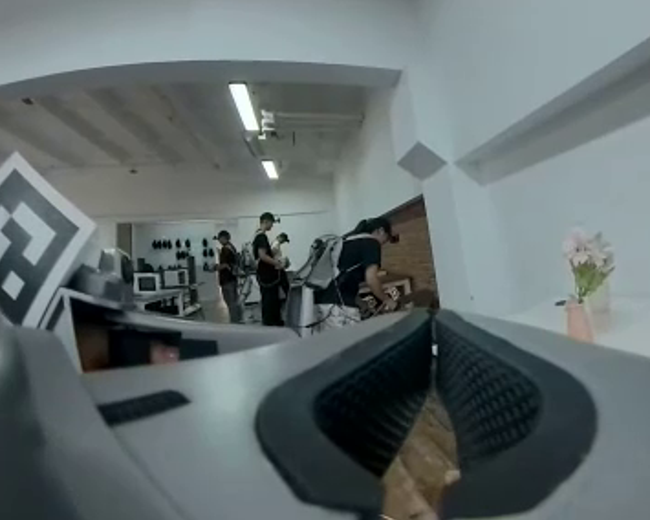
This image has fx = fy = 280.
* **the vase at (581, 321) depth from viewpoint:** 45.3 centimetres.
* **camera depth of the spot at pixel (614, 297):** 62.6 centimetres.
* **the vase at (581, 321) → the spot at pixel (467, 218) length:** 93.0 centimetres.
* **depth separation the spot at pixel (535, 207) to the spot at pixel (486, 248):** 35.5 centimetres.
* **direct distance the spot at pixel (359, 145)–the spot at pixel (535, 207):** 324.6 centimetres.
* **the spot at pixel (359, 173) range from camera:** 397.5 centimetres.
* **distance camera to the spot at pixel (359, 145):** 379.0 centimetres.
